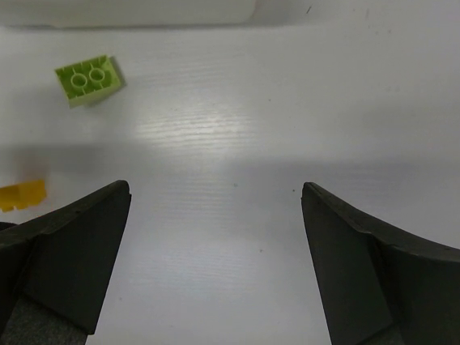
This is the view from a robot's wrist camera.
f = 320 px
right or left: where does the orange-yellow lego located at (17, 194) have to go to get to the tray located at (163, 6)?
right

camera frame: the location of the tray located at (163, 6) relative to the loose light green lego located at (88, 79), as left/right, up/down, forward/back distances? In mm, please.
right: 80 millimetres, up: 40 millimetres, back: 59 millimetres

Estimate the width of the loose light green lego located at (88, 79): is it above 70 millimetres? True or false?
false

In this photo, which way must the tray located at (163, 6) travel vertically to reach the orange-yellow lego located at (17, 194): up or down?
down

